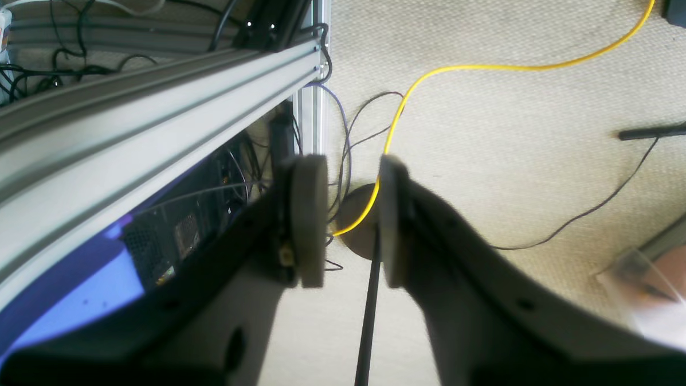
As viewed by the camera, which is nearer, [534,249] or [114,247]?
[114,247]

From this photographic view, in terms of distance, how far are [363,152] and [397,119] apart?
3.94 inches

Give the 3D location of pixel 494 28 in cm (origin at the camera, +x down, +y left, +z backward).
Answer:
(-26.8, -24.7, -50.3)

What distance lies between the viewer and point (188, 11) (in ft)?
1.903

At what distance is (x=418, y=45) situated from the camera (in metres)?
0.536

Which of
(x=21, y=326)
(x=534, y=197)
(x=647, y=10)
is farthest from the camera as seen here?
(x=534, y=197)

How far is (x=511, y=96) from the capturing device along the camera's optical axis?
54.1cm

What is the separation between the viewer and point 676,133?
51.1 cm

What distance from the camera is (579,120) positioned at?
536 mm

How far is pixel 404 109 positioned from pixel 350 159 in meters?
0.154

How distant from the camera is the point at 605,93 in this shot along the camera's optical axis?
511mm

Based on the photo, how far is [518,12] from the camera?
1.595 ft

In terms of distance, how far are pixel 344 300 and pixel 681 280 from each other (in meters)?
0.726

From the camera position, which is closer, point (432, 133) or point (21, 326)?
point (21, 326)

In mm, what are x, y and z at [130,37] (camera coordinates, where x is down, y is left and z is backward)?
(-280, 382, -571)

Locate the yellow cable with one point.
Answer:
[500,66]

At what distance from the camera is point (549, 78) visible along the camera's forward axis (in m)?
0.517

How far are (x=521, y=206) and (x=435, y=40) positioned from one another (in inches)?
14.53
